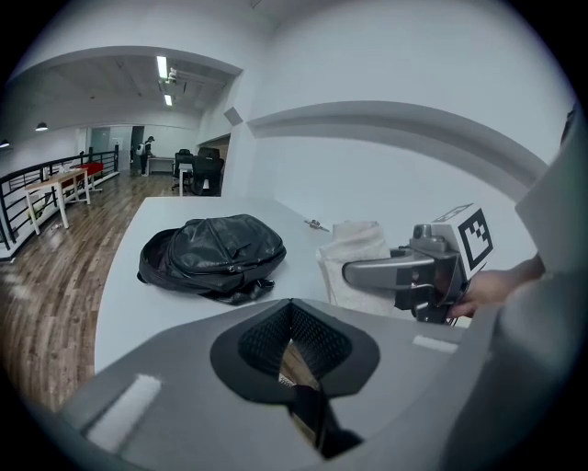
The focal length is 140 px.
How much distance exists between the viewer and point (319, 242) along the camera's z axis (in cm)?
68.0

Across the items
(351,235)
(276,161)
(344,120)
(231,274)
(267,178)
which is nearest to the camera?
(351,235)

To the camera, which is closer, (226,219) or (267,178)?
(226,219)

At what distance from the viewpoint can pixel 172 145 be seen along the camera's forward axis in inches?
139.65

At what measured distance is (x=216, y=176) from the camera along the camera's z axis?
2023mm

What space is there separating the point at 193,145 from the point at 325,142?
5568 mm

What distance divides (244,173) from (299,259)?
145.1 centimetres

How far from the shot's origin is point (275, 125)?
115.7 centimetres

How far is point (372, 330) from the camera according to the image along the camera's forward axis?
0.05 m

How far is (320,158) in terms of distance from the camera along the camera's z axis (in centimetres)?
85.8

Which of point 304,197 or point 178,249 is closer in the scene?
point 178,249

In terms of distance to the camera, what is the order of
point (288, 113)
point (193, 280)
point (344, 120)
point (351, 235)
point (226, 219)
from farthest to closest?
point (288, 113) → point (344, 120) → point (226, 219) → point (193, 280) → point (351, 235)

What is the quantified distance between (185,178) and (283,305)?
3.32m

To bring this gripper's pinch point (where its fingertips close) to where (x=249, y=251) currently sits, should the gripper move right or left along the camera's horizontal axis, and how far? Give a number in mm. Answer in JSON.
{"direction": "left", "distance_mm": 107}

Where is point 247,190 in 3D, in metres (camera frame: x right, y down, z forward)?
(-0.515, -0.529, 1.636)

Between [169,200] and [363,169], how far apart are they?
1.11 metres

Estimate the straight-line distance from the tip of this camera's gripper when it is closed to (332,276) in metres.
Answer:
0.07

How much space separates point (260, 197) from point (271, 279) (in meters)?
1.21

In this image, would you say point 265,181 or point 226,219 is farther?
point 265,181

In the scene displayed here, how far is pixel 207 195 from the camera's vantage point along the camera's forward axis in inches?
81.77

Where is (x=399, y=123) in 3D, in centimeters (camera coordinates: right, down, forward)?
(55.1, -55.2, 47.5)

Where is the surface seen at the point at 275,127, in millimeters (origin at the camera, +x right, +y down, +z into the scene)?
(-137, -1037, 1155)

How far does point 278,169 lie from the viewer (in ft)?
3.86

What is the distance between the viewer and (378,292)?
5.56 inches

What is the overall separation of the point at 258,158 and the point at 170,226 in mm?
1262

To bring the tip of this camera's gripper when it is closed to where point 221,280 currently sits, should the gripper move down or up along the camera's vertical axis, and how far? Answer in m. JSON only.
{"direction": "down", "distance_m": 0.036}

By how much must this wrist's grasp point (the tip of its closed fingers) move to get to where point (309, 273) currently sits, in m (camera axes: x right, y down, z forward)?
(0.057, 0.079, 0.333)
